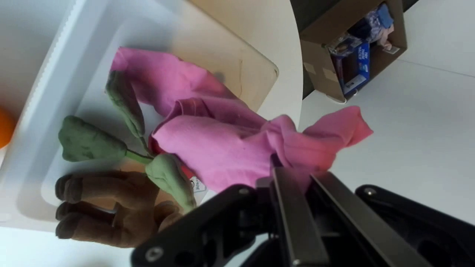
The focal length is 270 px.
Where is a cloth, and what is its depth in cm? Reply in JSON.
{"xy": [386, 20], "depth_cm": 135.9}
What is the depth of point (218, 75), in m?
0.39
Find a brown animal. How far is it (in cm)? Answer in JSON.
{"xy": [123, 229], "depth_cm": 37.3}
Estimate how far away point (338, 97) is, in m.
1.52
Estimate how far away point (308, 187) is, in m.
0.14
